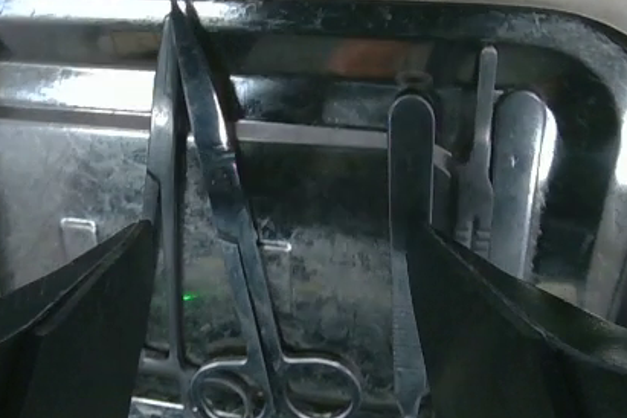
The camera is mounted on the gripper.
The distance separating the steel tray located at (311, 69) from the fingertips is four centimetres.
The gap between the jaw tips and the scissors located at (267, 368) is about six centimetres.
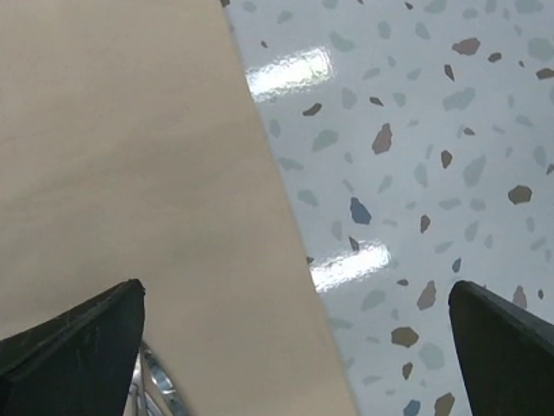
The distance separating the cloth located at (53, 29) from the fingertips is twenty-eight centimetres.
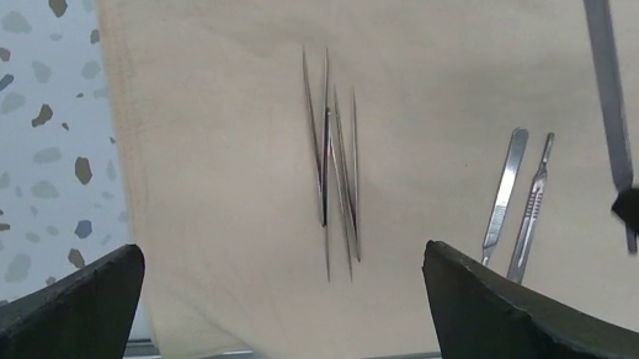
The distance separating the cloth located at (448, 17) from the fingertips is twenty-five centimetres.
